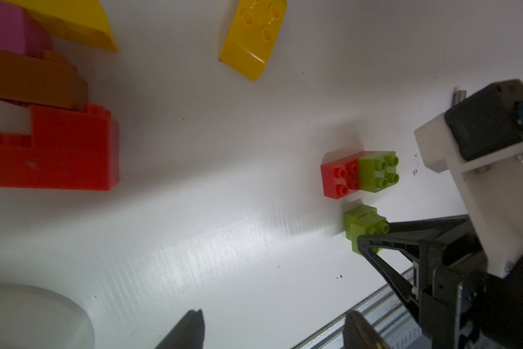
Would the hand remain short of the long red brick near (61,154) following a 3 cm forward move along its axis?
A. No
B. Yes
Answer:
B
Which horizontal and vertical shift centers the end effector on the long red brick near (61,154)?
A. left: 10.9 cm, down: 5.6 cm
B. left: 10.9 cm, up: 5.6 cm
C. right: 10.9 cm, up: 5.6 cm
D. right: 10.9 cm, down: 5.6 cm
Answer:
B
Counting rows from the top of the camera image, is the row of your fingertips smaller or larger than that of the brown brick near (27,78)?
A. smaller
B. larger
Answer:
B
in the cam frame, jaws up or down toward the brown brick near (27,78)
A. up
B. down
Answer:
A
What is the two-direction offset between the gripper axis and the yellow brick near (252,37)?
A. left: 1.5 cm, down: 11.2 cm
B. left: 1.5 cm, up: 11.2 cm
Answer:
B
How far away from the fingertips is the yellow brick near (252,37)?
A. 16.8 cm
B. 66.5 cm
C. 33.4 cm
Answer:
A
